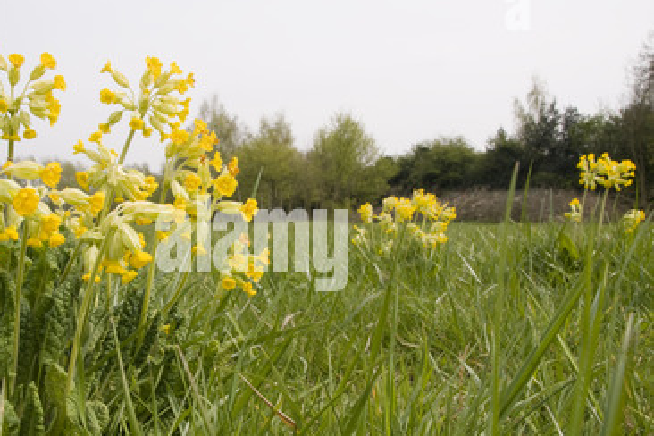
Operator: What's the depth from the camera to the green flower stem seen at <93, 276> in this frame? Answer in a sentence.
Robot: I'd estimate 15.7 in.
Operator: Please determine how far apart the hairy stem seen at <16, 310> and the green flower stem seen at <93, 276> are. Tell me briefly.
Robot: Roughly 1.9 in in a straight line.
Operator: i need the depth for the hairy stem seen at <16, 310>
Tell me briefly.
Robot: 16.1 in.
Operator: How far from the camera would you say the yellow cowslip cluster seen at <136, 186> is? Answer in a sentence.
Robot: The depth is 17.3 in.
